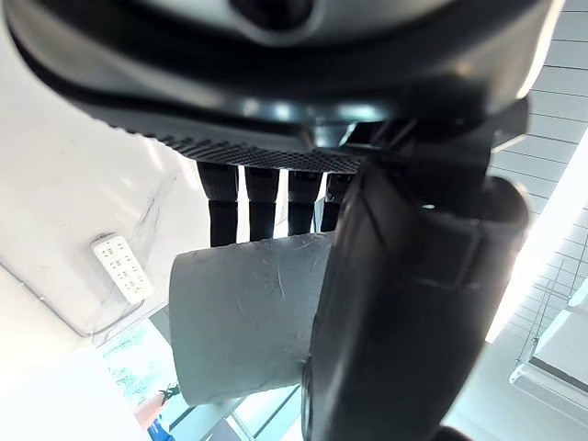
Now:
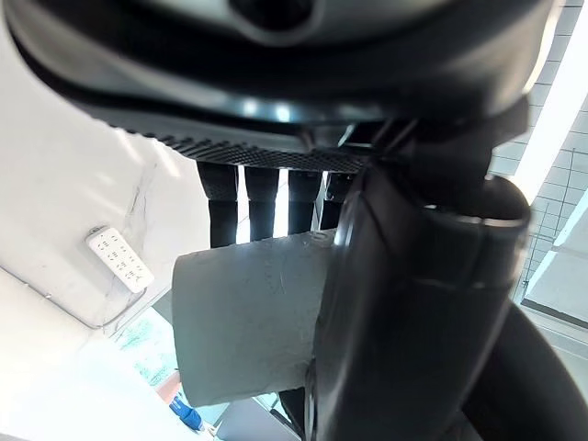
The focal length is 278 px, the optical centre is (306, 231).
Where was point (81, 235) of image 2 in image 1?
[86, 240]
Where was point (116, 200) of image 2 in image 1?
[129, 208]
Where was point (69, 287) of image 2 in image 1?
[65, 290]
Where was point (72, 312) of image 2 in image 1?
[63, 317]
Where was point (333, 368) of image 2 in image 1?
on the gripper
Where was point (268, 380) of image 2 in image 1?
moved
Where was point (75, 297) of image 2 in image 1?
[70, 301]
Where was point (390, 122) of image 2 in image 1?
on the gripper
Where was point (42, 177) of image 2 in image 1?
[59, 178]
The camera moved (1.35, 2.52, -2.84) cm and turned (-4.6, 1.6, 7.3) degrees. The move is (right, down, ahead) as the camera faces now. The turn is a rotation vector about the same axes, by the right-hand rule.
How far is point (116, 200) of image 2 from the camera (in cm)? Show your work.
In image 1: (129, 208)
Lens distortion: small
With the camera's turn undone = (129, 208) rotated by (4.6, -1.6, -7.3) degrees = (114, 209)
Shift in y = 209 - 200 = 9 px, too small to triangulate
Depth by eye ≈ 71.8 cm
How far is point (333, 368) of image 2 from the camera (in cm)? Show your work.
In image 1: it moves with the camera, so can't triangulate
Depth by eye ≈ 6.9 cm
